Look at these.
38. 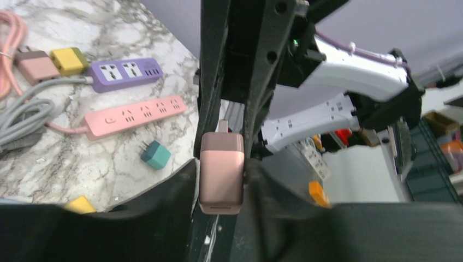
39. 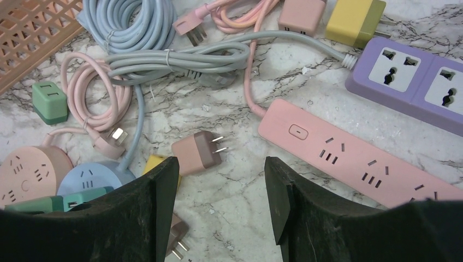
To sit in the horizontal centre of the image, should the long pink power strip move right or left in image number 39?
Left.
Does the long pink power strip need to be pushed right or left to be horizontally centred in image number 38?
Right.
